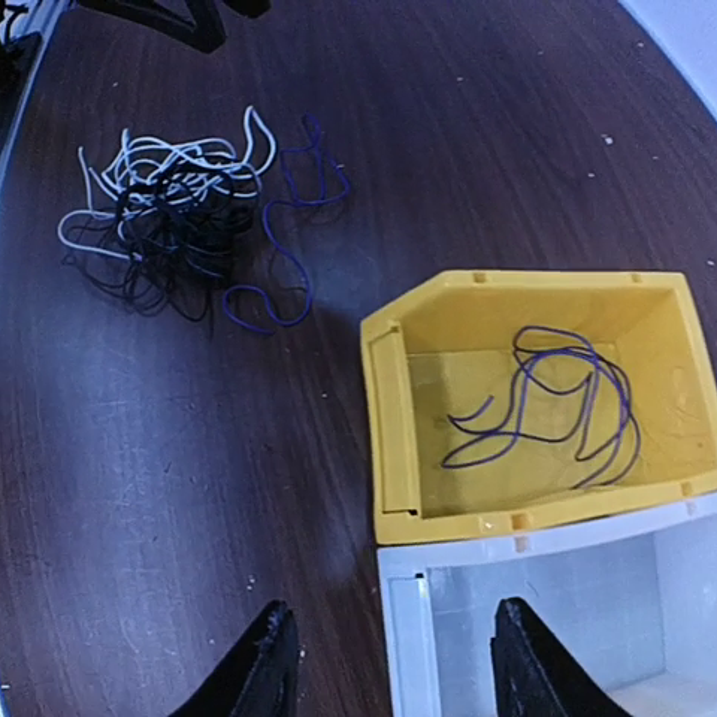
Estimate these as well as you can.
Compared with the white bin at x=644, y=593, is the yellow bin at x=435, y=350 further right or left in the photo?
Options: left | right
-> left
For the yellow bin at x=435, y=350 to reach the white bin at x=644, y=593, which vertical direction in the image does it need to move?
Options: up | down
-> down
